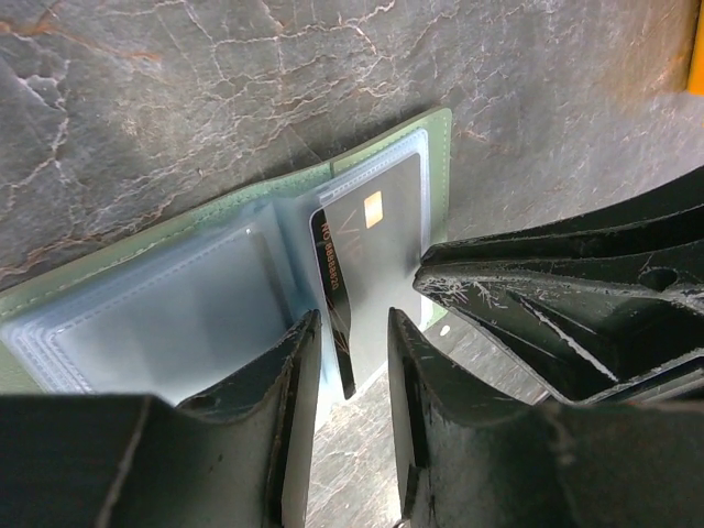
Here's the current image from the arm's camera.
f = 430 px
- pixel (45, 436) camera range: 3cm
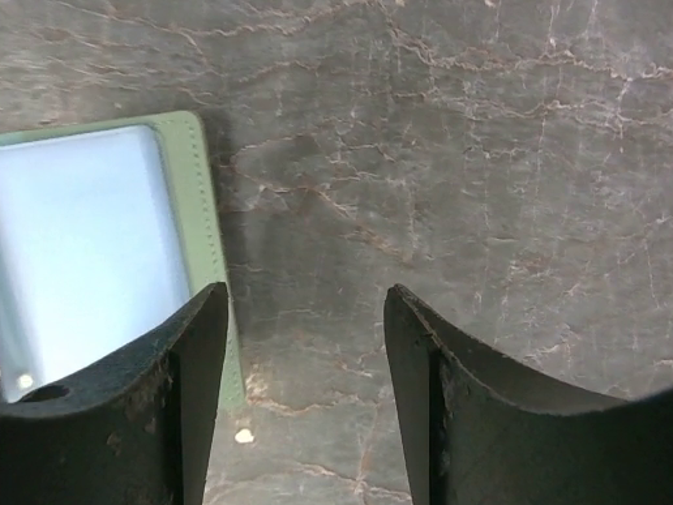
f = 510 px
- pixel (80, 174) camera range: 16cm
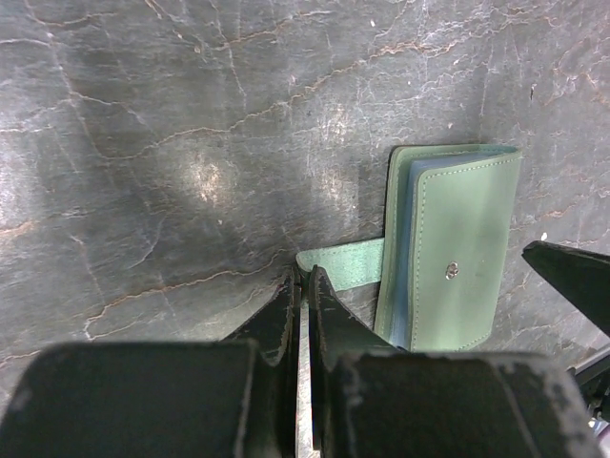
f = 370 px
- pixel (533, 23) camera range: 18cm
